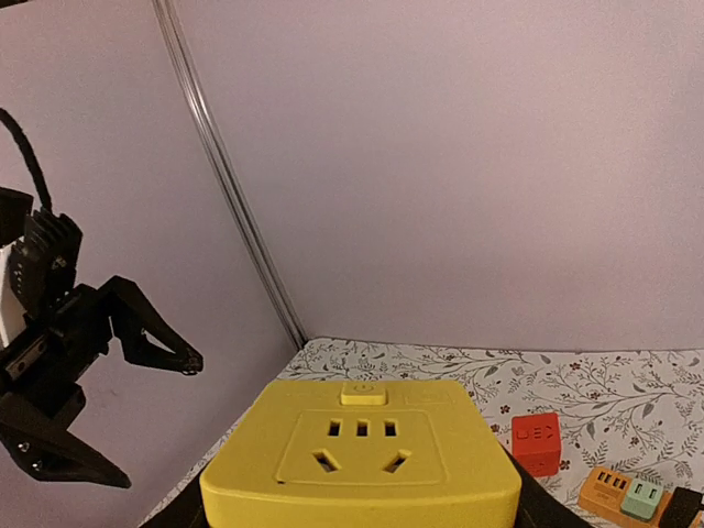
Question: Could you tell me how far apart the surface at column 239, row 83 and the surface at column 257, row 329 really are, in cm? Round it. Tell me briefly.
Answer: Close to 54 centimetres.

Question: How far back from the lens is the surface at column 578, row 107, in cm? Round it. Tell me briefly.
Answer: 40 centimetres or so.

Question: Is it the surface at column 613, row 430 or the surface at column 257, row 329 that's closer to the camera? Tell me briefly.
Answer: The surface at column 613, row 430, by the look of it.

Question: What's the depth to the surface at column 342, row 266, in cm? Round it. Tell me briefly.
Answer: Roughly 75 centimetres from the viewpoint.

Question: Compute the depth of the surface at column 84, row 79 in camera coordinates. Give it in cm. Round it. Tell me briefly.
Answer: It's roughly 51 centimetres from the lens.

